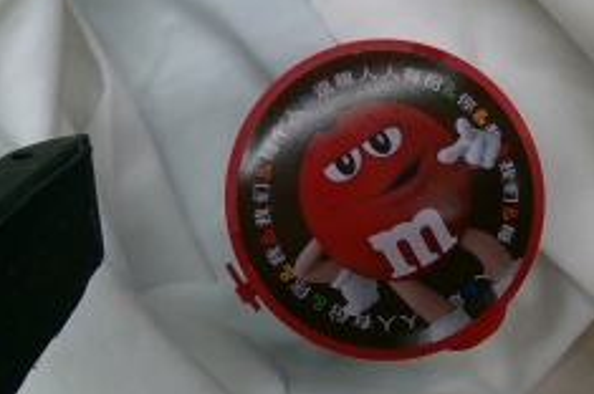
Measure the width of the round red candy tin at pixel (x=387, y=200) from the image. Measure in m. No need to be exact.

0.06 meters.

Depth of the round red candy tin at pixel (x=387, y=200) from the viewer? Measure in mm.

107 millimeters.

